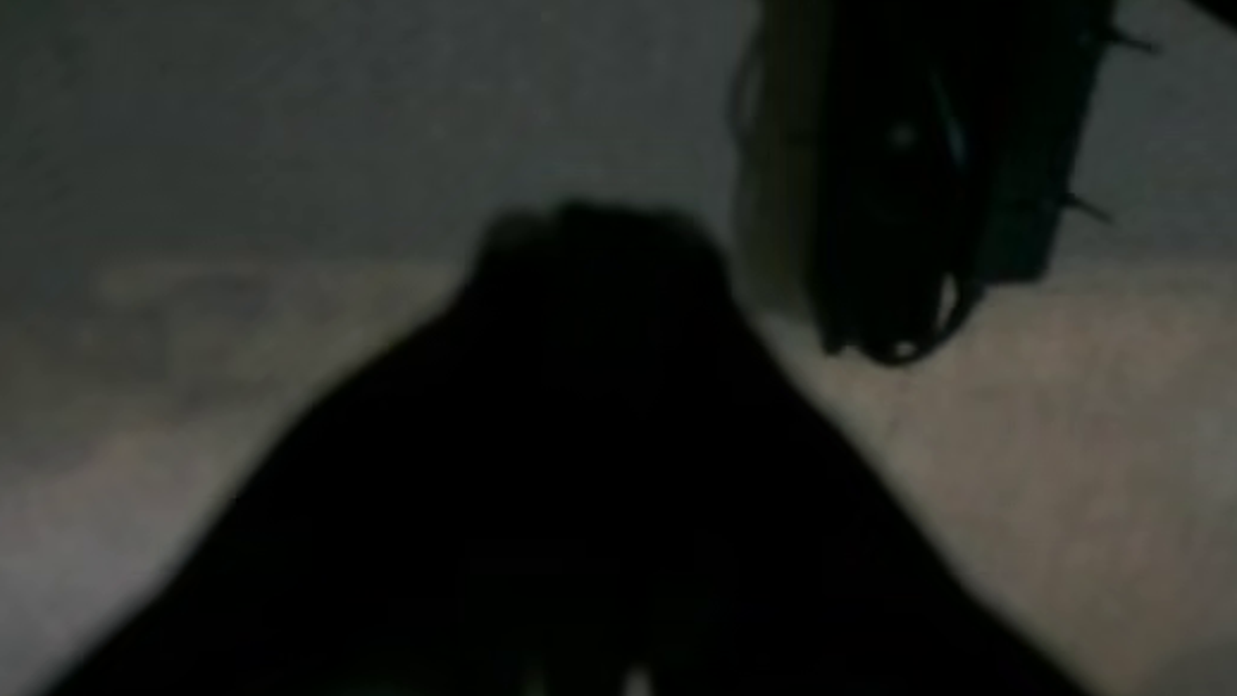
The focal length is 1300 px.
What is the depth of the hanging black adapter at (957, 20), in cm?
54.5
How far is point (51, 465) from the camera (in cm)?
85.2
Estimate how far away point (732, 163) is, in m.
0.70
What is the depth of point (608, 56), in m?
0.66
